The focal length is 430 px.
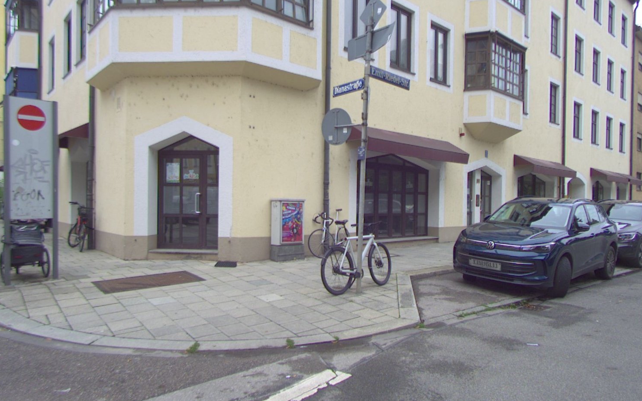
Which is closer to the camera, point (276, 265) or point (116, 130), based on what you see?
point (276, 265)

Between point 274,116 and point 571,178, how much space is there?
18.5m

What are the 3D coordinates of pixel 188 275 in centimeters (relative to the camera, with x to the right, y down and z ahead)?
(-237, 130, 760)

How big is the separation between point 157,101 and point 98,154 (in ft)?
9.28

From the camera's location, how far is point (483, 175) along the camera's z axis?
1662 centimetres

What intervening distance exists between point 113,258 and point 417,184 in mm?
9148

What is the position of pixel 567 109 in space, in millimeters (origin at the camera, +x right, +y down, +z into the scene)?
(12043, -4276, 21410)

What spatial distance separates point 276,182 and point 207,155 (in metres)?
1.64

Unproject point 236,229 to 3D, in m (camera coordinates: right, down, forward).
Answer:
(-1.80, 0.59, 9.06)

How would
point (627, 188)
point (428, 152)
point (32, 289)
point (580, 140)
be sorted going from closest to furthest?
point (32, 289) → point (428, 152) → point (580, 140) → point (627, 188)

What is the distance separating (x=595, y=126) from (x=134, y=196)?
25822 millimetres

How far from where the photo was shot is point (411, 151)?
38.6 feet

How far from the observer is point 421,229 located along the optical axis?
1477 cm

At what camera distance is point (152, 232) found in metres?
9.32

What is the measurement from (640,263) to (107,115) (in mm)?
13461

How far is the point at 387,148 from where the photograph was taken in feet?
36.3

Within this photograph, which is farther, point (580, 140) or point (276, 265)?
point (580, 140)

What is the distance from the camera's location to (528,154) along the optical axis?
62.0 ft

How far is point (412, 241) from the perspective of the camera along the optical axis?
13.2m

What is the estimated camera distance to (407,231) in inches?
600

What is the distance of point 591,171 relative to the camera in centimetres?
2419

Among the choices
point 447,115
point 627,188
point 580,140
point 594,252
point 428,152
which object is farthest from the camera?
point 627,188
